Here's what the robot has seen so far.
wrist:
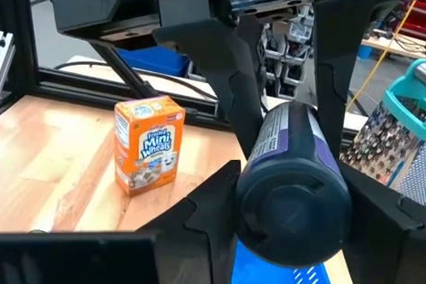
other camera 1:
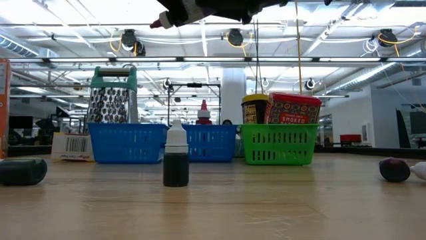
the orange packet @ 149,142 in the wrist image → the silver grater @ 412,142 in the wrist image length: 329 mm
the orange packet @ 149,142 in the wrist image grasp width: 82 mm
